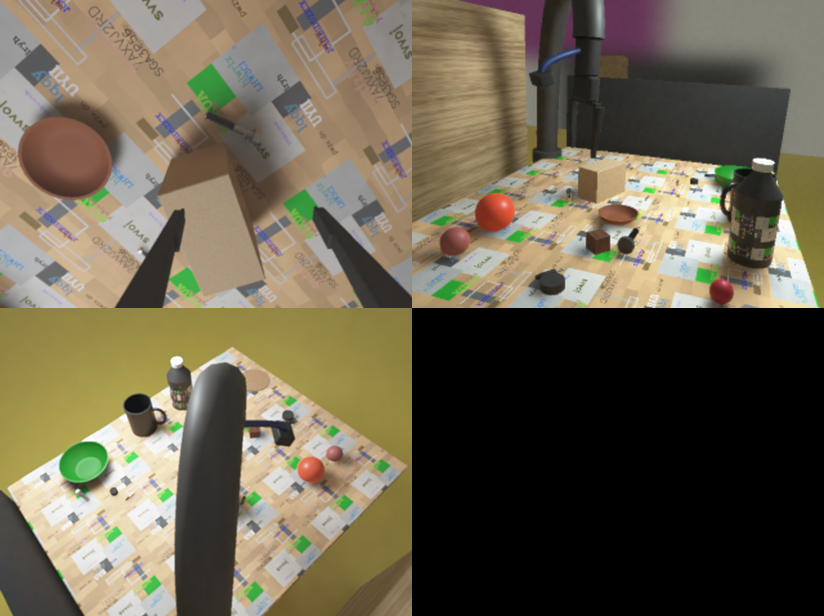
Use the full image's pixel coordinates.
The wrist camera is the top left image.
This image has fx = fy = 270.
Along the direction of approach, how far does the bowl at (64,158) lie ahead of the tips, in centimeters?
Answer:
approx. 9.0 centimeters
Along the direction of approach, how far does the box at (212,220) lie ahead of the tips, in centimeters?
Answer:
approx. 2.6 centimeters
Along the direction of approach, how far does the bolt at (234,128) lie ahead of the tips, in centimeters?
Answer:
approx. 9.0 centimeters
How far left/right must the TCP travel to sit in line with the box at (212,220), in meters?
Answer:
0.025 meters left
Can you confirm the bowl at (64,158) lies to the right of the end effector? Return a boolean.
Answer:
false
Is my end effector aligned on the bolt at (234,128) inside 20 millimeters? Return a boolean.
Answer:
false
